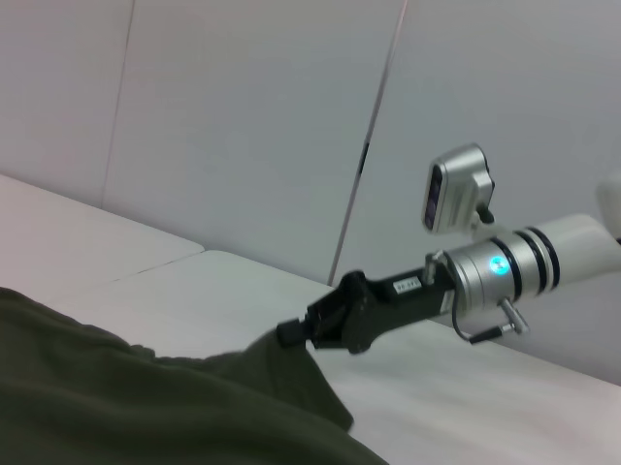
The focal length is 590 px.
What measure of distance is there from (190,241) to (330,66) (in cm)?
31.7

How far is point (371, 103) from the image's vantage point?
75.7 centimetres

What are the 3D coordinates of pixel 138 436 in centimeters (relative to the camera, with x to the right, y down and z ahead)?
(-10.5, 12.7, 37.8)

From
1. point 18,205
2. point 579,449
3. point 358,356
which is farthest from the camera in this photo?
point 18,205

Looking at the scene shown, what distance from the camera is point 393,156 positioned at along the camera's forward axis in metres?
0.76

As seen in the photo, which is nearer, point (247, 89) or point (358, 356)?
point (358, 356)

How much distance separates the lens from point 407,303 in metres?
0.47

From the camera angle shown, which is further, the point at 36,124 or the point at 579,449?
the point at 36,124

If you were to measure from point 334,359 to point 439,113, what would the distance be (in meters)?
0.34

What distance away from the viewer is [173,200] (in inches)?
34.48

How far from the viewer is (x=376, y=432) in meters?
0.47

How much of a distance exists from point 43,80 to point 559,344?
818mm

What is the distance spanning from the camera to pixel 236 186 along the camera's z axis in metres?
0.84

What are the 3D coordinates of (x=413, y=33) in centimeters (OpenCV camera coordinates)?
(13.4, -24.8, 72.5)

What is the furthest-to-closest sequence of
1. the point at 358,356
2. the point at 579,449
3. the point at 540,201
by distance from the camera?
the point at 540,201 > the point at 358,356 > the point at 579,449

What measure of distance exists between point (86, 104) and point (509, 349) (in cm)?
68.9

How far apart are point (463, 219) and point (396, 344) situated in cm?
19.6

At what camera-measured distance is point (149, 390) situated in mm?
423

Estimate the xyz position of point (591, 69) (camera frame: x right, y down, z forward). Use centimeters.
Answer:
(32.4, -18.9, 67.3)

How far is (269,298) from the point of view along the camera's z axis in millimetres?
700

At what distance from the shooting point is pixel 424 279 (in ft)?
1.57

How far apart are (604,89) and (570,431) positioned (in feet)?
1.25

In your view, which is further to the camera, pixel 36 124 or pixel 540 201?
pixel 36 124
